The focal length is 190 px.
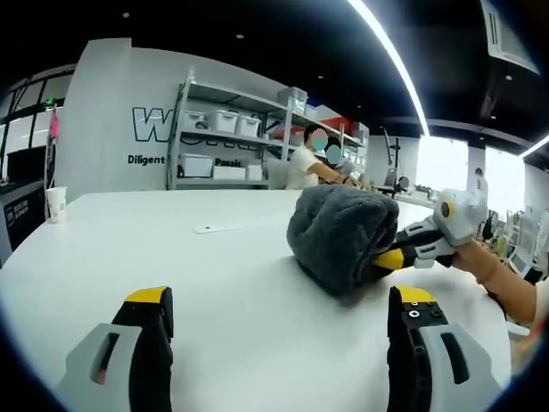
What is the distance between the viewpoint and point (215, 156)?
2.623 meters

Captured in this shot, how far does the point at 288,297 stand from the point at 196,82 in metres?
2.202

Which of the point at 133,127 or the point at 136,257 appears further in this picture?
the point at 133,127

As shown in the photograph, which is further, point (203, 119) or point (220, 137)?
point (220, 137)

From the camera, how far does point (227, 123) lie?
1.974 m

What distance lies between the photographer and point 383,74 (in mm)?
2265

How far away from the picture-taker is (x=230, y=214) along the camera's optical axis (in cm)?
53.2

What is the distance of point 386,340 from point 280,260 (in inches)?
7.75

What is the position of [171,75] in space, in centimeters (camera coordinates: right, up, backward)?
(-143.6, 180.5, -185.9)

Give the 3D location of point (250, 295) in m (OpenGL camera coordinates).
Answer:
(-0.027, -0.101, -0.196)

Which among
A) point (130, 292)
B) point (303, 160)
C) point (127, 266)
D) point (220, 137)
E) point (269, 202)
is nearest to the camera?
point (130, 292)

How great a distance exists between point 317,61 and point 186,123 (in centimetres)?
222.8

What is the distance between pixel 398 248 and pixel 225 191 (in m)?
0.845

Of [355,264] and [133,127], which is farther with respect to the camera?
[133,127]

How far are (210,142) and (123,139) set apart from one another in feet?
4.198

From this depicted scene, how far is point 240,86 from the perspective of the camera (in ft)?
8.486

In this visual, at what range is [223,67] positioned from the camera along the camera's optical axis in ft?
7.601

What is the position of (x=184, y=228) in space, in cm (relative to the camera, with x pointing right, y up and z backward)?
(-19.3, -4.8, -36.9)

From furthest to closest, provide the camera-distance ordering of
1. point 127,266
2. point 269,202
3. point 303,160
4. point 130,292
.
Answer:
point 303,160
point 269,202
point 127,266
point 130,292

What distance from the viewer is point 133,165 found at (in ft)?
6.152

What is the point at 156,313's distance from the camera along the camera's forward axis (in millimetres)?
73

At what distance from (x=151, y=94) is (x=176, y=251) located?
2.605 metres

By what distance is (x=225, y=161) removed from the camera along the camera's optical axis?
2.753 metres
